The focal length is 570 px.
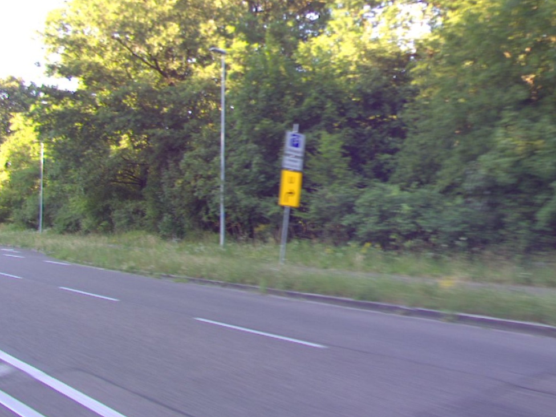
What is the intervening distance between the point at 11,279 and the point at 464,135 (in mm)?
14978

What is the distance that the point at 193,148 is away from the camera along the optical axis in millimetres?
28641

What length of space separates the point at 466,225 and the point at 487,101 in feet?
13.9

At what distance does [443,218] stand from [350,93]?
11.5 m

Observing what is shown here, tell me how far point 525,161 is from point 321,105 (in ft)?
39.6

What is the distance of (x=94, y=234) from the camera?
46776 mm

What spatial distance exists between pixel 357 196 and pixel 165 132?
13274 millimetres

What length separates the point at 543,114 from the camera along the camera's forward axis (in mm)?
16417

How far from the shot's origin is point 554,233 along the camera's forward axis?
14539 mm

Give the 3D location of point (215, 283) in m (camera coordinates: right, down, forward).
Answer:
(-1.60, 1.91, 15.38)

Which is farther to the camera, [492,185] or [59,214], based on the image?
[59,214]

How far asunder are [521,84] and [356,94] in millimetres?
8116

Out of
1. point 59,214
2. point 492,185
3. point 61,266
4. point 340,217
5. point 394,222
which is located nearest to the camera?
point 492,185

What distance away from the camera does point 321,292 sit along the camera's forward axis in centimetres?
1236

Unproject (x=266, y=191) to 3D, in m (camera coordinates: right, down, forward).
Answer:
(-0.40, -0.69, 23.73)

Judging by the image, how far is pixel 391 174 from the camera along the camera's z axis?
2553cm

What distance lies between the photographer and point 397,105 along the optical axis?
2560 cm

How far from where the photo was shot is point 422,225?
17.1 m

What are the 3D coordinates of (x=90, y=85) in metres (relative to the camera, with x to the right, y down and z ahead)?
(-9.86, -6.41, 32.19)

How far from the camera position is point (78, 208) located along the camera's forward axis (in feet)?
144

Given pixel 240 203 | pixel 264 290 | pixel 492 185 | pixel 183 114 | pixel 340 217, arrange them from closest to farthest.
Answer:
pixel 264 290
pixel 492 185
pixel 340 217
pixel 240 203
pixel 183 114

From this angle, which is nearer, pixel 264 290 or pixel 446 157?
pixel 264 290

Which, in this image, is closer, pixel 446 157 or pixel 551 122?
pixel 551 122
